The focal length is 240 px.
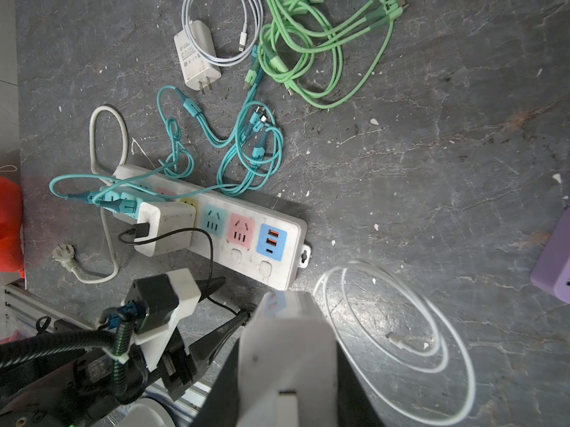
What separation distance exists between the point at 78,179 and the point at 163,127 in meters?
0.23

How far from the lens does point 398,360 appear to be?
26.0 cm

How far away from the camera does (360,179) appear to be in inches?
10.29

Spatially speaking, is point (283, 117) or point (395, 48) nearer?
point (395, 48)

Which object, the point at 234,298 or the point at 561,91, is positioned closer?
the point at 561,91

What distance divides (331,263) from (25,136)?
67.2 cm

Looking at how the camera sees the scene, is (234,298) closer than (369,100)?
No

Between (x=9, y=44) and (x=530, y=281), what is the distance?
38.81 inches

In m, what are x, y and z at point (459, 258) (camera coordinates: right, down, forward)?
(0.172, 0.041, 0.232)

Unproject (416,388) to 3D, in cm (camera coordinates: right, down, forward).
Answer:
(14.3, 17.7, 25.5)

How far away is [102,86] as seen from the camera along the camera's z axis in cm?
40.8

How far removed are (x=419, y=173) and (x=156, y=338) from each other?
28.9cm

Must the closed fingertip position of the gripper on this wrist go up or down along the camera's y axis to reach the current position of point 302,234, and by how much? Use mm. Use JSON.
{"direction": "up", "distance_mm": 28}

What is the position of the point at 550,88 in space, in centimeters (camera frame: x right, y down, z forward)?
(22.4, -9.9, 19.8)

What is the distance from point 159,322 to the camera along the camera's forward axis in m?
0.20

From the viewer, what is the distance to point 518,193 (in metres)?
0.21

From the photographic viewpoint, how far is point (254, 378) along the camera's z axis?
2.68 inches

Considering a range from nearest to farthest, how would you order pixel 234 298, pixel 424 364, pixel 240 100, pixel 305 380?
pixel 305 380
pixel 424 364
pixel 240 100
pixel 234 298

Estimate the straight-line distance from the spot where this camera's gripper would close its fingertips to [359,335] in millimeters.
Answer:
216

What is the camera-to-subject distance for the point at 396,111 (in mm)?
243

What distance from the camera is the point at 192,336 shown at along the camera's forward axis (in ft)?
1.23

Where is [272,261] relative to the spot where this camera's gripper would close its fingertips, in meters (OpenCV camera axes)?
(-0.015, 0.001, 0.182)

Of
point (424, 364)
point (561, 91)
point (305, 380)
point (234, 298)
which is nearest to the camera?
point (305, 380)

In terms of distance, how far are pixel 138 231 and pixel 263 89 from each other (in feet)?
0.69

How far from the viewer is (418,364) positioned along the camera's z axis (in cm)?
25.3

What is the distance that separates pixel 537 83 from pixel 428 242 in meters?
0.15

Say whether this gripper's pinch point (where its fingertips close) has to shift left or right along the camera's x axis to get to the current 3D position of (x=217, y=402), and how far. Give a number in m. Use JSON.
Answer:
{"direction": "left", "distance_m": 0.019}
